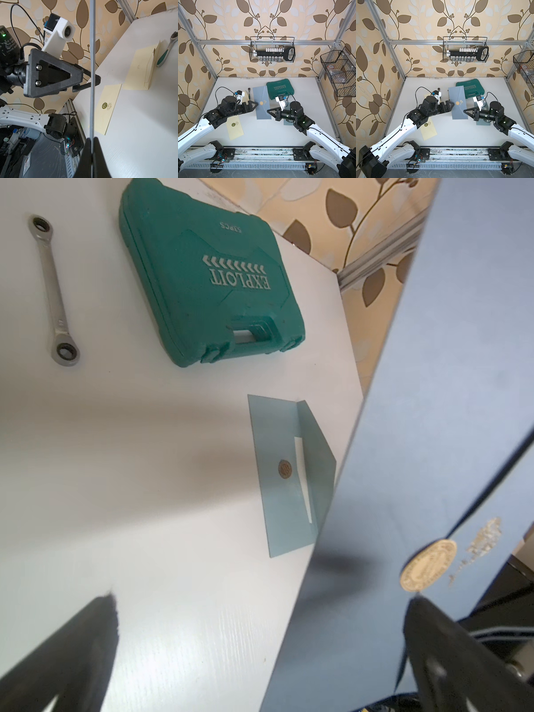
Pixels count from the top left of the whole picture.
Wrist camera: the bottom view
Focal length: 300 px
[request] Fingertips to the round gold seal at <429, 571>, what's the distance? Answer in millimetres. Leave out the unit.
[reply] 68
